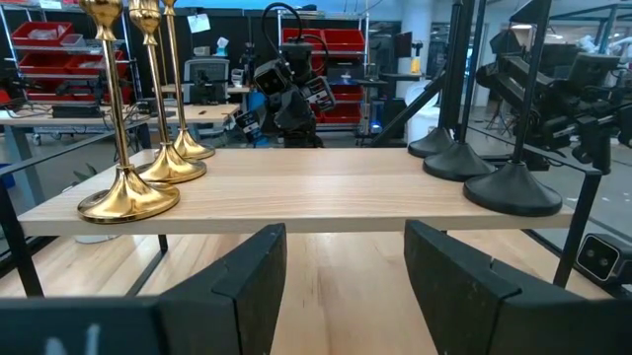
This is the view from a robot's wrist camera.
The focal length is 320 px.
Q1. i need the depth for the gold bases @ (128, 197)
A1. I'd say 8.6 in.

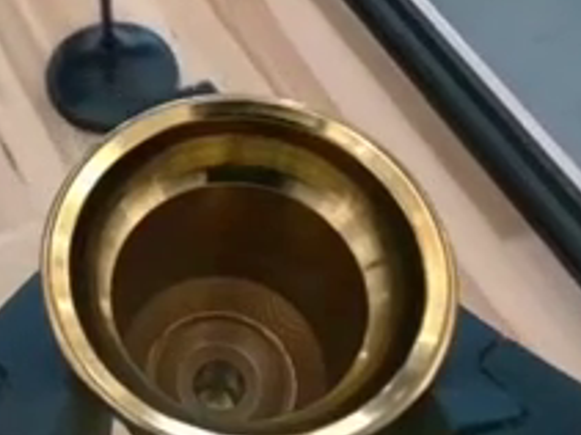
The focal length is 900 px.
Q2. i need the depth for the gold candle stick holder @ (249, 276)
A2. I'd say 3.9 in.

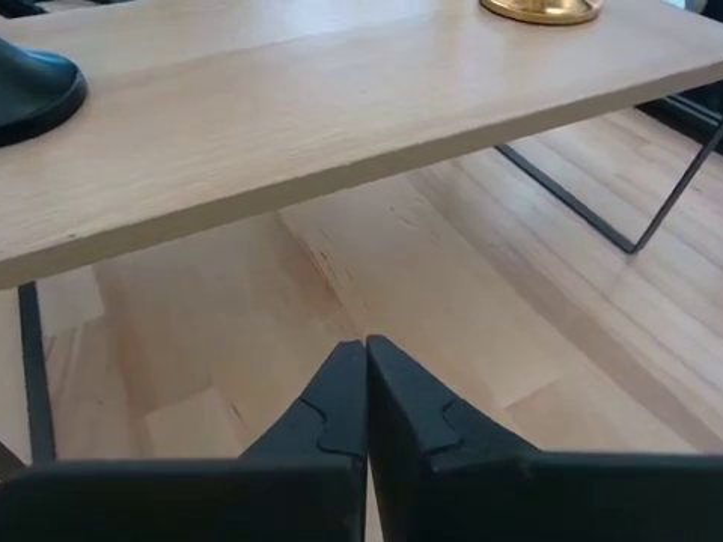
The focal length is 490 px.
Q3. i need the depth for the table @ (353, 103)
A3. I'd say 8.3 in.

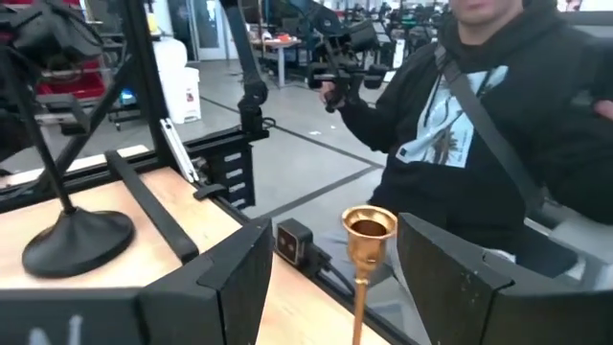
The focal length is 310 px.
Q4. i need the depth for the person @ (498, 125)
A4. I'd say 20.8 in.

